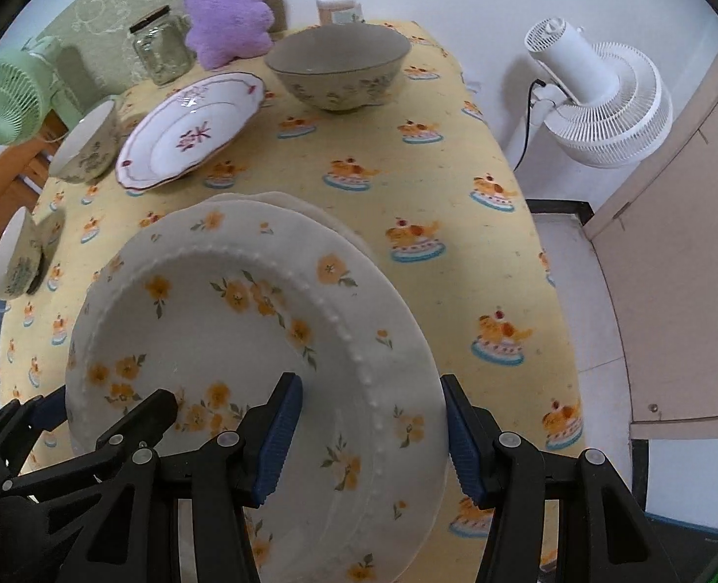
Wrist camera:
the point at <302, 120> distance to camera: 258 millimetres
real distance the point at <507, 469> to the point at <539, 437>: 126 millimetres
camera depth of the point at <413, 371>: 102 millimetres
the point at <428, 230> camera range: 206 millimetres
the point at <539, 437> observed depth: 152 millimetres
the point at <345, 67> distance to camera: 179 millimetres
measured depth of the point at <507, 469>: 63 millimetres
depth at the point at <215, 111>: 269 millimetres
